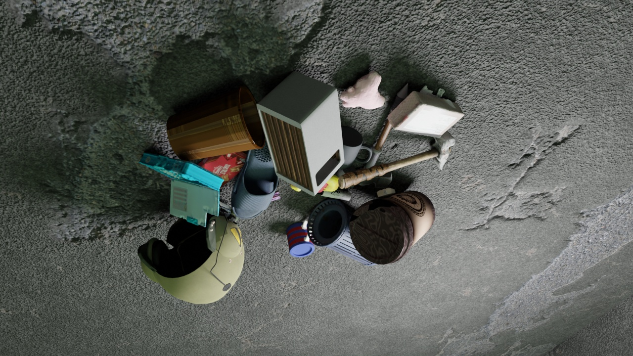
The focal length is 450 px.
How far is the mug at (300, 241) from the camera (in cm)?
135.2
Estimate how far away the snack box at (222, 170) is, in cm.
110.1
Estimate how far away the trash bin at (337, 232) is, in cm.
134.0
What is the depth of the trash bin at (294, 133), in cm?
97.1
